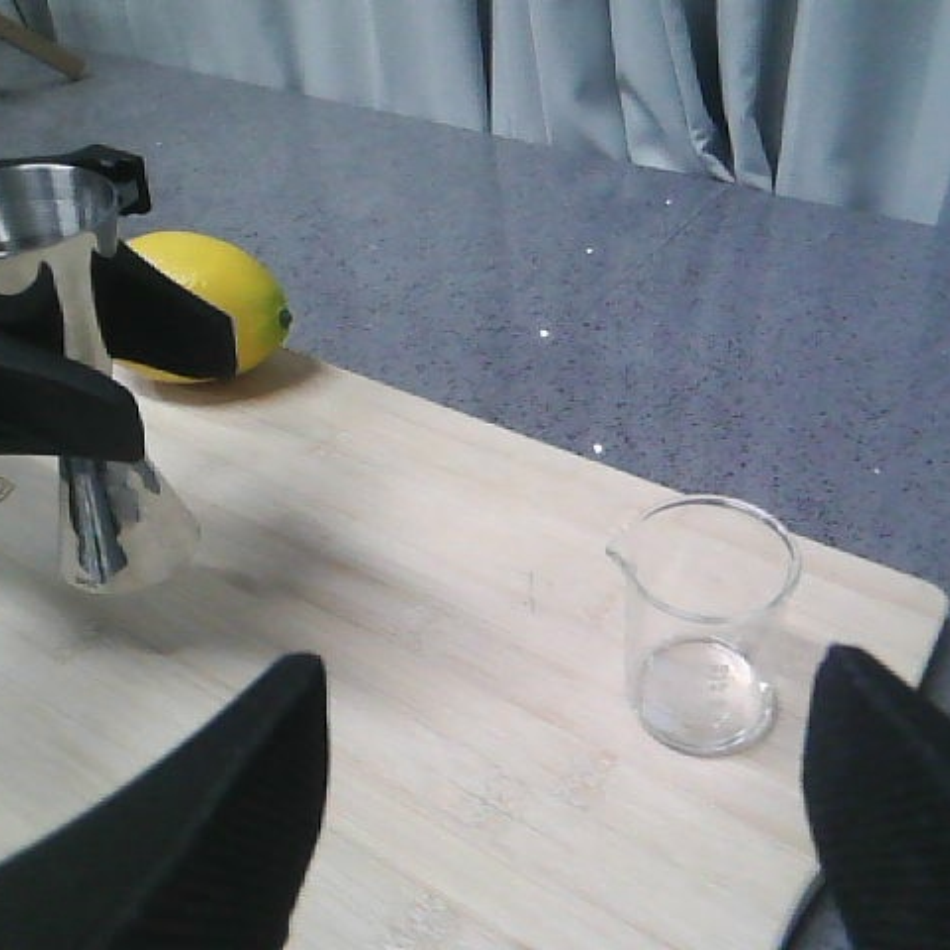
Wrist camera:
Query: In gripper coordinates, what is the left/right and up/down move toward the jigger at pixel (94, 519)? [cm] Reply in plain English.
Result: In the end effector's frame, pointing the fingers straight at the jigger at pixel (94, 519) calls for a shift of 14.1 cm to the left and 4.7 cm down.
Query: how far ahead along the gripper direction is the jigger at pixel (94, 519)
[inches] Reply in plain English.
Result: Along where the gripper points, the separation between its tips and the jigger at pixel (94, 519) is 6.4 in.
